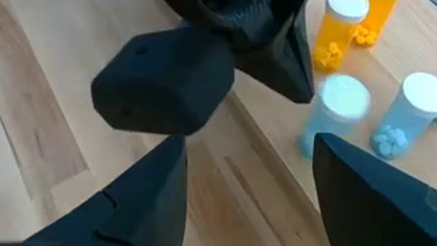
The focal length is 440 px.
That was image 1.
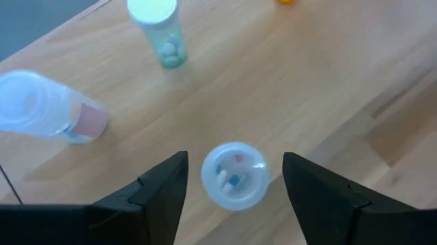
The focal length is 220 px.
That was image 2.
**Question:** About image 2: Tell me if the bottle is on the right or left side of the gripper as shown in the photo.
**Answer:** left

